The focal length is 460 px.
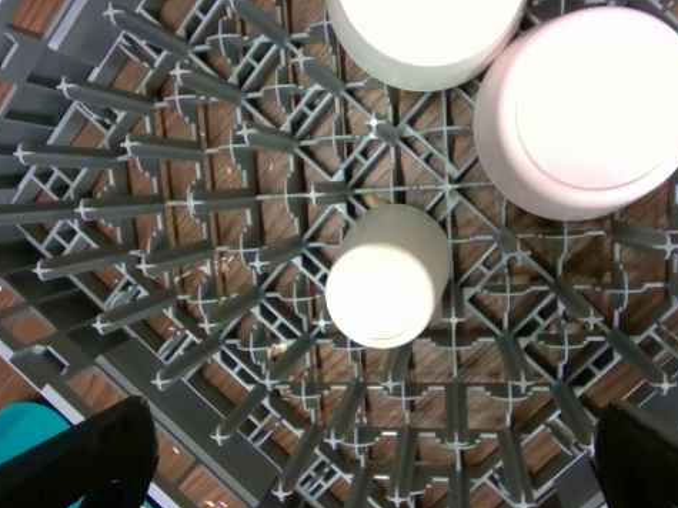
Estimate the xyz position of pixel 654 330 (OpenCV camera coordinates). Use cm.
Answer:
(21.7, 5.3, 30.1)

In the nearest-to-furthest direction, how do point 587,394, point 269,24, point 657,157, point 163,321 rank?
point 657,157 → point 269,24 → point 587,394 → point 163,321

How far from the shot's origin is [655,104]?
0.689ft

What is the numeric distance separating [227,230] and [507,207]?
0.213 metres

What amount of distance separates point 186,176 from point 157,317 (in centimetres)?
12.1

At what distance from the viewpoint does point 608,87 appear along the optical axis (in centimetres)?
21.3

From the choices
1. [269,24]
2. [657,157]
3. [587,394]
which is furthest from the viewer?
[587,394]

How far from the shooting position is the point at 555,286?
0.997ft

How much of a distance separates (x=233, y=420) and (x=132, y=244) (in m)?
0.169

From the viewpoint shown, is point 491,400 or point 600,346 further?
point 491,400

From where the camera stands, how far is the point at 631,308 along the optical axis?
30.9cm

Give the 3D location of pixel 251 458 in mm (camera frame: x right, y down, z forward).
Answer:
(-67, 160, 368)

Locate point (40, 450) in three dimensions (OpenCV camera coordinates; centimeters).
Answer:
(-4.5, 2.9, 7.2)

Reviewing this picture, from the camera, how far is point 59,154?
320 millimetres

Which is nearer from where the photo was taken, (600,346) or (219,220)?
(600,346)

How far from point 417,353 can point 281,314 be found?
0.108m

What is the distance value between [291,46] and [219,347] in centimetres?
23.0

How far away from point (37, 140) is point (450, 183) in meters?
0.321

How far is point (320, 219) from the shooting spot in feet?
1.133

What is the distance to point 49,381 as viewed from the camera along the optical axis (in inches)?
12.46

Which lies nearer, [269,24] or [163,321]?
[269,24]

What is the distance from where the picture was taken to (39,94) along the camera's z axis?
349mm

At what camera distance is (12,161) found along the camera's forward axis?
377 millimetres
